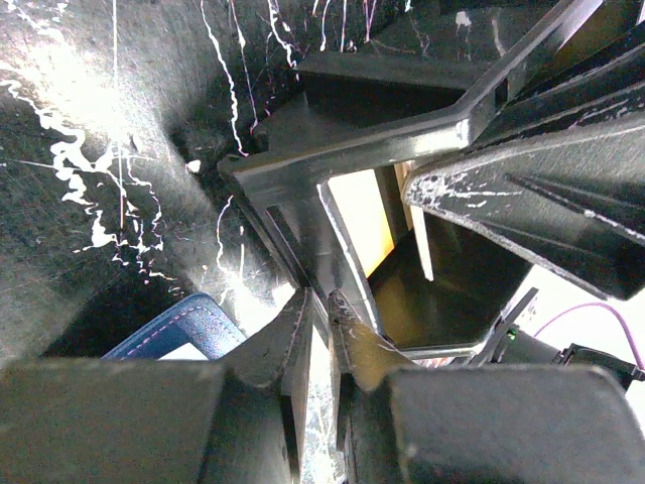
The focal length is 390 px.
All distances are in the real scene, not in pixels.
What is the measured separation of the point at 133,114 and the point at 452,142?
9.0cm

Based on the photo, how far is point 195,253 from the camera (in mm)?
146

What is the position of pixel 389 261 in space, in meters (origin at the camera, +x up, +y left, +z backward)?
(-0.009, -0.036, -0.216)

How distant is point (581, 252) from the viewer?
0.127 meters

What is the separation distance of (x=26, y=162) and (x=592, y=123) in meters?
0.148

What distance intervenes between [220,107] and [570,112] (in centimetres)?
11.0

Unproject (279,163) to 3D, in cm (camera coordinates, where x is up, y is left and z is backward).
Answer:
(2.2, 1.2, -10.7)

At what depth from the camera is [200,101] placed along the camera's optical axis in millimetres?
126

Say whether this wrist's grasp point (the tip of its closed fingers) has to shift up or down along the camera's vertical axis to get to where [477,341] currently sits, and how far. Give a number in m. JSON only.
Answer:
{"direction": "down", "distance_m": 0.022}

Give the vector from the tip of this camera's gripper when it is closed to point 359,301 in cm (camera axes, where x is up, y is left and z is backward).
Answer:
(-0.3, -1.6, -0.6)

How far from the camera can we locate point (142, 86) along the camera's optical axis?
0.113 m

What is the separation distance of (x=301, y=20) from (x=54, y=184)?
0.323ft

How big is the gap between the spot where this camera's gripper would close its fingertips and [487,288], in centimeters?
8.8

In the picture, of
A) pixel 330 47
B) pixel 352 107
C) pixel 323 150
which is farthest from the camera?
pixel 330 47

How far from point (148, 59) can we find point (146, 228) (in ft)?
0.169

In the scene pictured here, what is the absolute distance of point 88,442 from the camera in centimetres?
3.0

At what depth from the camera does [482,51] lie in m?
0.122

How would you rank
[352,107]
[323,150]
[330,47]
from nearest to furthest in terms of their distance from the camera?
[323,150] < [352,107] < [330,47]

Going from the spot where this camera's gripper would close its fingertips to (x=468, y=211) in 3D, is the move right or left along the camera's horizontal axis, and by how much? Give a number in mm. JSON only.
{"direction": "right", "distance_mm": 50}

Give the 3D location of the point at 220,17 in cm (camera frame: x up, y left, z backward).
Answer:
(7.1, 3.2, -12.1)

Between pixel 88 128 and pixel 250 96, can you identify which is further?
pixel 250 96

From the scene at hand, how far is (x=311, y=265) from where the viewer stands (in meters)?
0.140

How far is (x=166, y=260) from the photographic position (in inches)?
5.47

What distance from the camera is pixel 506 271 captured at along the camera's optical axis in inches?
7.41

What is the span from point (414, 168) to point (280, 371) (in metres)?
0.084

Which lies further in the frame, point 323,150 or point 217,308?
point 217,308
